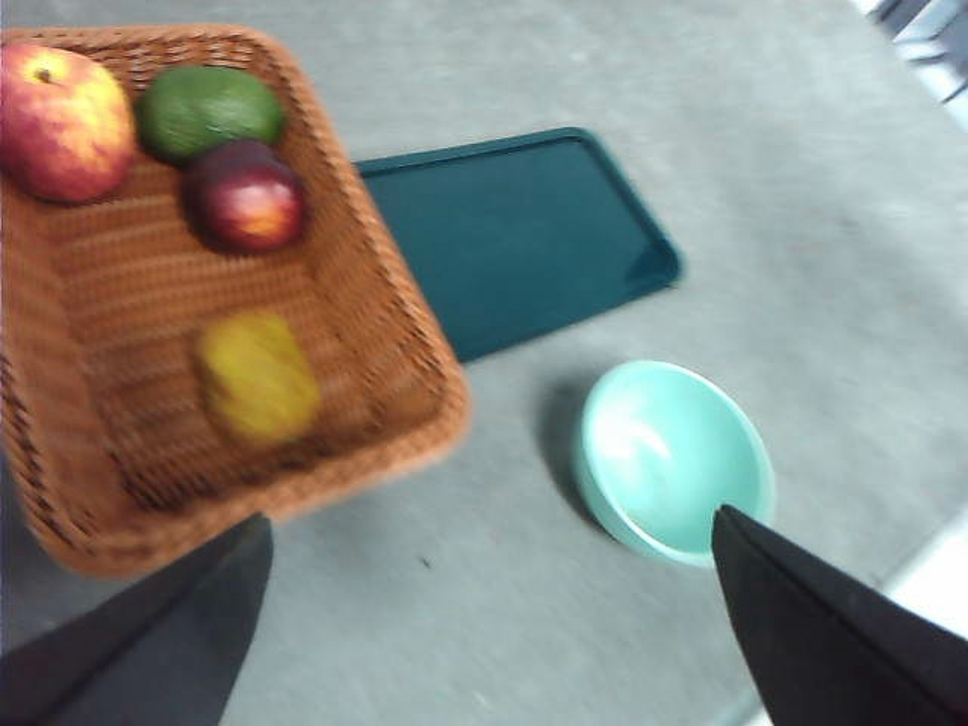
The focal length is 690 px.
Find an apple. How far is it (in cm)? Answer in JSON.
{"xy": [61, 102], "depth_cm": 33.5}
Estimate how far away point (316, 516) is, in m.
0.36
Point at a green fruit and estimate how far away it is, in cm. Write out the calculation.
Position in the image: (209, 111)
Edges: (138, 125), (272, 93)
Span in the image = sqrt((272 - 138)**2 + (125 - 93)**2) = 138 px
Real span ~ 7.6 cm
Distance = focal length * real span / span in the image = 690 * 7.6 / 138 = 38.0 cm
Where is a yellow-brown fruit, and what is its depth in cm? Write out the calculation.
Position in the image: (257, 375)
Edges: (237, 315), (279, 443)
Span in the image = sqrt((279 - 237)**2 + (443 - 315)**2) = 135 px
Real span ~ 6.6 cm
Distance = focal length * real span / span in the image = 690 * 6.6 / 135 = 33.7 cm
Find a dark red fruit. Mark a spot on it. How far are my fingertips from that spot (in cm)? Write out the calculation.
Where the fingertips would meet: pixel (501, 528), depth ~ 12.3 cm
Dark red fruit: pixel (245, 197), depth ~ 36.6 cm
Forward = object depth - fingertip depth = 36.6 - 12.3 = 24.3 cm
Right of the fingertips ~ -13.4 cm
Down from the fingertips ~ -11.8 cm
Distance = sqrt(forward**2 + right**2 + down**2) = sqrt(24.3**2 + (-13.4)**2 + (-11.8)**2) = 30.2 cm
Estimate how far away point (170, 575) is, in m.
0.10
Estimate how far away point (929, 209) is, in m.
0.74
